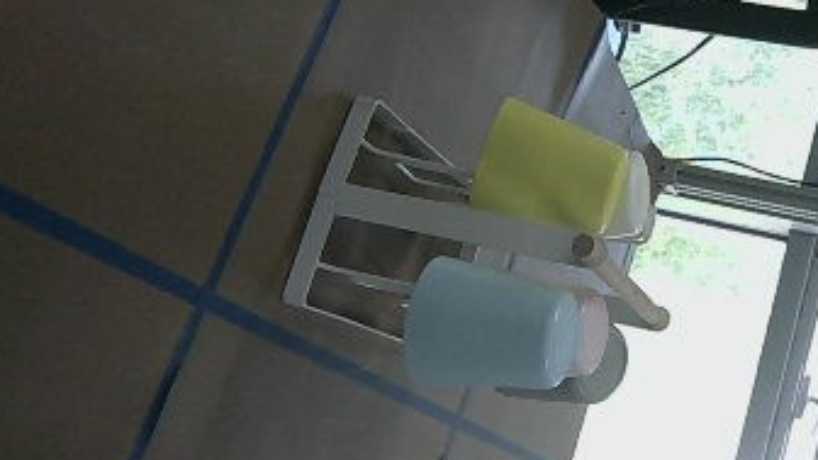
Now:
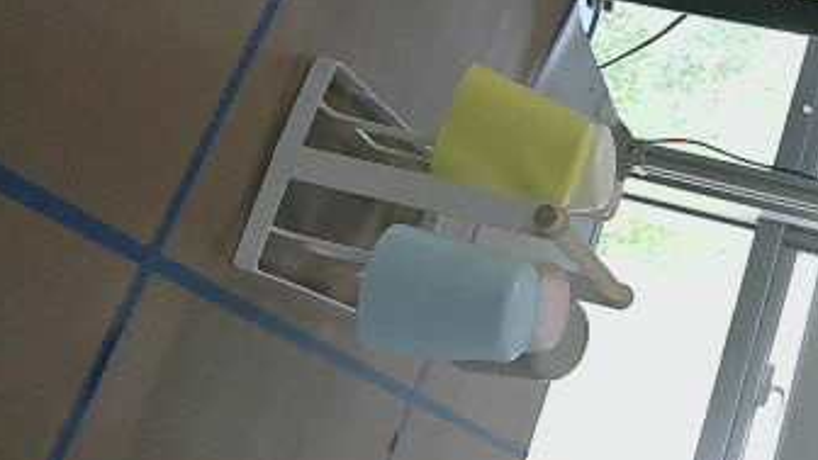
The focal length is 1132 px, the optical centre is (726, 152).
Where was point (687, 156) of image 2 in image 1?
[718, 175]
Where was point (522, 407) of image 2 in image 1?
[562, 429]
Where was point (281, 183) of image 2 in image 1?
[326, 220]
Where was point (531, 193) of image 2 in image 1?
[569, 222]
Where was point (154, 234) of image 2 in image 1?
[207, 275]
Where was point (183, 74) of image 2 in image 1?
[232, 119]
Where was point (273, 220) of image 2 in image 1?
[320, 256]
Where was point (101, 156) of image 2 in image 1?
[156, 202]
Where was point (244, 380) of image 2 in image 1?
[295, 412]
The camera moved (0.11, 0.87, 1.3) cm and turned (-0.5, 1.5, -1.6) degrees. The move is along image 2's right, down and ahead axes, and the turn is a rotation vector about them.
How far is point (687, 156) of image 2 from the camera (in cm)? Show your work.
In image 1: (718, 175)
Lens distortion: small
Without the rotation = (718, 175) rotated by (0.5, -1.5, 1.6) degrees = (688, 164)
Disparity in y = 164 - 156 = 8 px, too small to triangulate
Estimated depth ≈ 139.5 cm
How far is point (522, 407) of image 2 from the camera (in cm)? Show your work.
In image 1: (562, 429)
Lens distortion: small
Without the rotation = (562, 429) rotated by (0.5, -1.5, 1.6) degrees = (524, 415)
Disparity in y = 415 - 407 = 8 px, too small to triangulate
Estimated depth ≈ 123.9 cm
